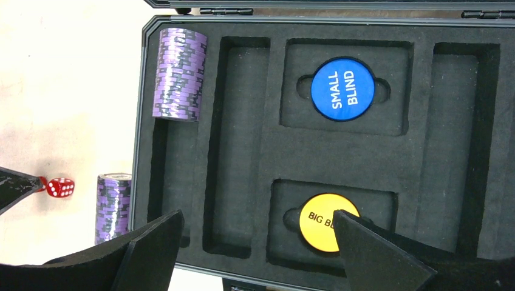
The fingertips would draw even with the red die near x=59, y=187 after a forward move of 9.9 centimetres.
Straight-line range from the fingertips to the case near x=415, y=160: 11.9 centimetres.
Only counting the approach direction, the blue disc near x=342, y=86 is forward of the fingertip plane by 10.2 centimetres.
